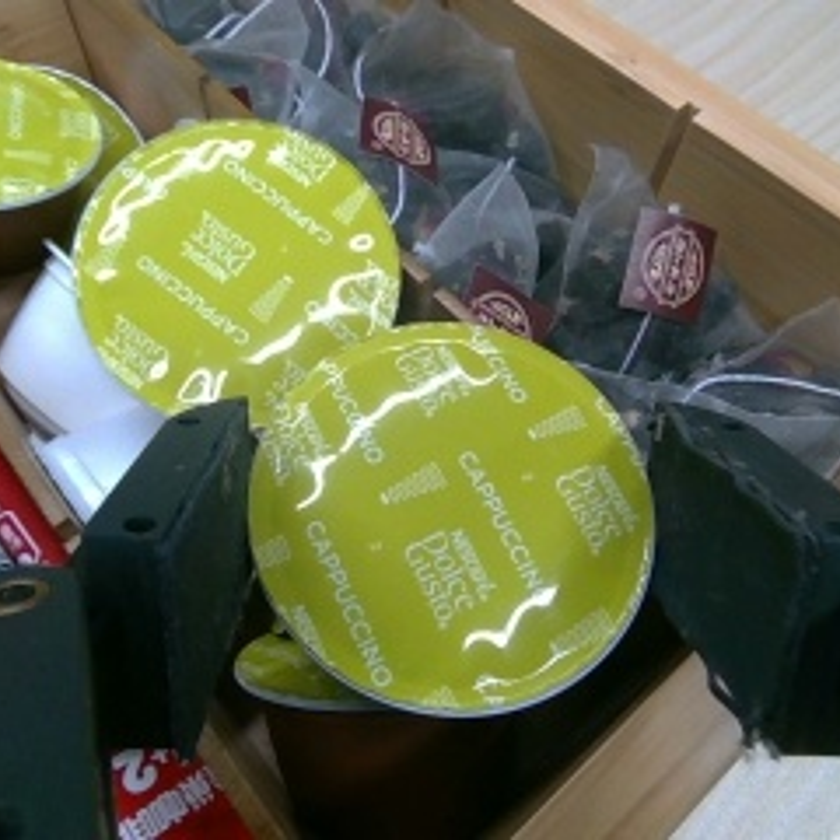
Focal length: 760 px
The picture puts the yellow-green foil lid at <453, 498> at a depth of 9 centimetres.
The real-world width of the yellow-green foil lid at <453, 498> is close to 5 centimetres.
